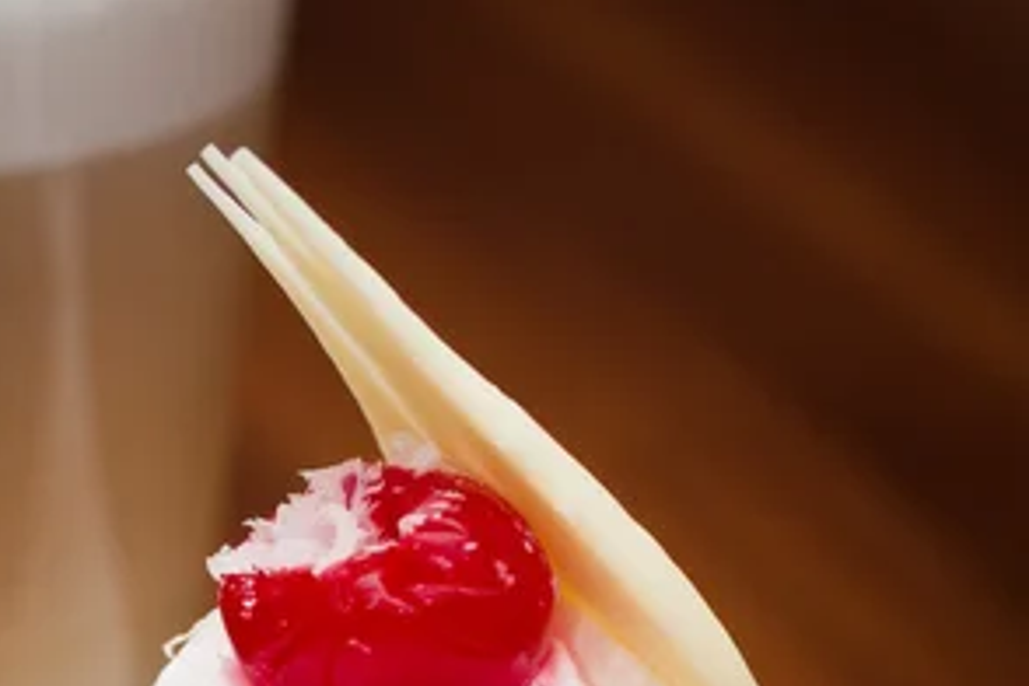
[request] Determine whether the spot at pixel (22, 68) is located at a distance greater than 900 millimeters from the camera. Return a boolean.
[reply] false
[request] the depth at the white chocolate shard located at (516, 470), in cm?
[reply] 34.2 centimeters
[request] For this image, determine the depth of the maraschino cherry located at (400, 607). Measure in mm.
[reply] 336 millimeters
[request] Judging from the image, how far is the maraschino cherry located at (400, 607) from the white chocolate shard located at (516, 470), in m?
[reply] 0.014 meters
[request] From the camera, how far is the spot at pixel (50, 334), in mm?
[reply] 406 millimeters
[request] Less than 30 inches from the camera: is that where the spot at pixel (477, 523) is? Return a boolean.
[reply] true
